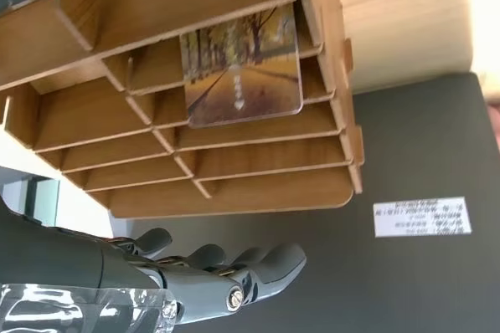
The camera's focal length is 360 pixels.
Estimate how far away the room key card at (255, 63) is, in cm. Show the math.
Actual size ≈ 6.1 cm
Edges: (182, 73), (298, 58)
Size in the image = √((298 − 182)² + (73 − 58)²) = 117 px
Distance = focal length × actual size ÷ size in the image = 360 × 6.1 ÷ 117 = 18.8 cm
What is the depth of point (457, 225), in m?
0.284
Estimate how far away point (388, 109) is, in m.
0.351
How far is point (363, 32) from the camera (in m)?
0.299
